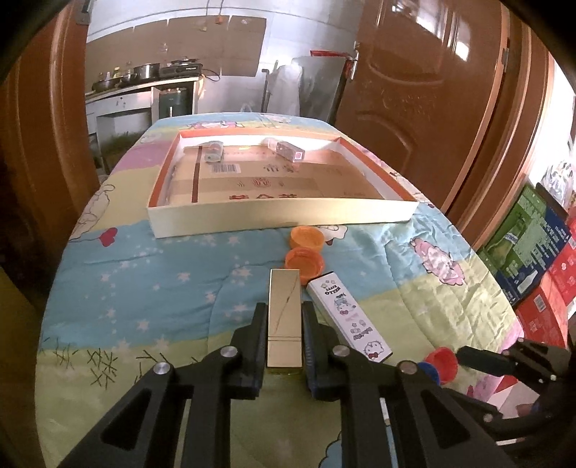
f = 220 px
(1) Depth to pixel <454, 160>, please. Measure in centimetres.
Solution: 46.3
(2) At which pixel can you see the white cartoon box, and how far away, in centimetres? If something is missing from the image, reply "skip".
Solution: <347, 320>, 13.9 centimetres
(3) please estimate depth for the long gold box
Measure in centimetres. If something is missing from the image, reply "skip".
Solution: 12.3
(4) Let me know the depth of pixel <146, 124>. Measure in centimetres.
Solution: 133.4
